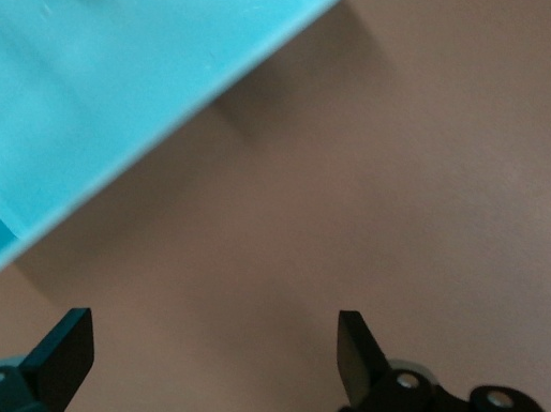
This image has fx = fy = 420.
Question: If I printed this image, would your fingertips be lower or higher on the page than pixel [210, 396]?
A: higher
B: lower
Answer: A: higher

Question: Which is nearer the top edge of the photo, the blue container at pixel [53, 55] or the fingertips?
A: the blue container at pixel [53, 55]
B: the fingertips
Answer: A: the blue container at pixel [53, 55]

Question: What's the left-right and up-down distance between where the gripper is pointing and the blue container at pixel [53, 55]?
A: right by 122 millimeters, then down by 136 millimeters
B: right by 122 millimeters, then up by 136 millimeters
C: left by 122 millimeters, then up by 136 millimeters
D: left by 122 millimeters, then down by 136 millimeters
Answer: C: left by 122 millimeters, then up by 136 millimeters

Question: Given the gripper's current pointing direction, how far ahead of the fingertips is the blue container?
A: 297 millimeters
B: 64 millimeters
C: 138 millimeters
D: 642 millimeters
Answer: C: 138 millimeters

